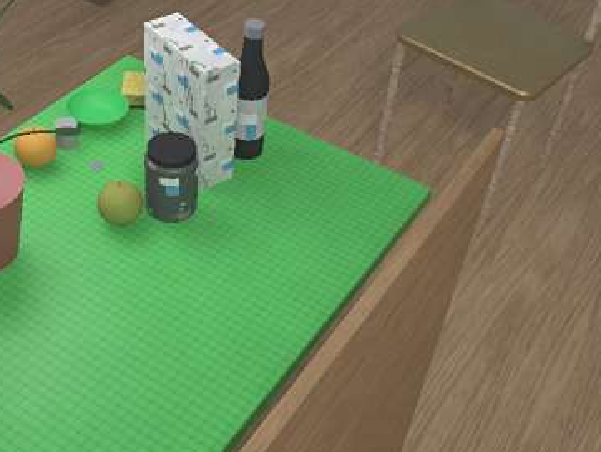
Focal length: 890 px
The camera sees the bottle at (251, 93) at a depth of 1.36 m.
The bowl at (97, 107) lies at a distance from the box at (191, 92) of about 0.29 m.
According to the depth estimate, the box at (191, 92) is 1.28 m from the camera.
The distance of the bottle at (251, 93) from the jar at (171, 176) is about 0.20 m.
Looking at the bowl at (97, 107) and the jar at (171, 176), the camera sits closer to the jar.
